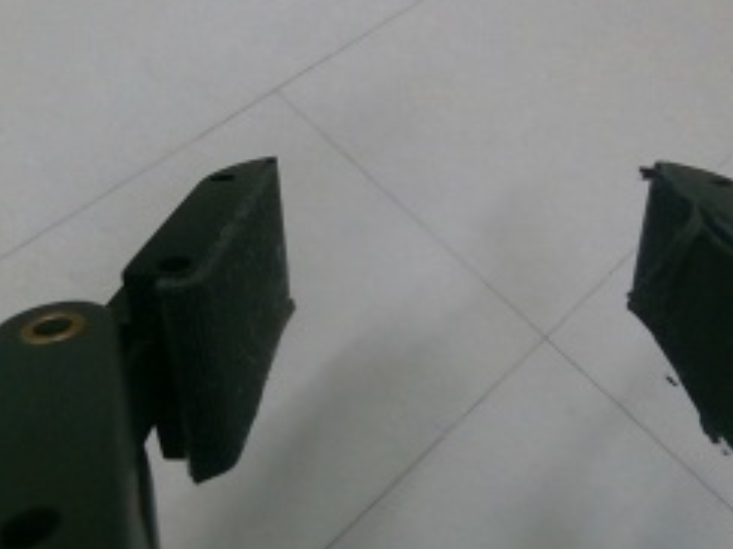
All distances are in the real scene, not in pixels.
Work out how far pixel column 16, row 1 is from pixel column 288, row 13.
About 7.5 cm, straight-line.
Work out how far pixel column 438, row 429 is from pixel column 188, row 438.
About 5.7 cm, straight-line.
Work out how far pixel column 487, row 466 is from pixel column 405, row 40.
About 11.6 cm, straight-line.
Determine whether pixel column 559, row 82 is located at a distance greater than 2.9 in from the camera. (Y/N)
Y
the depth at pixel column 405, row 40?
Maybe 18.0 cm.
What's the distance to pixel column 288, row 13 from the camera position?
I'd say 18.5 cm.
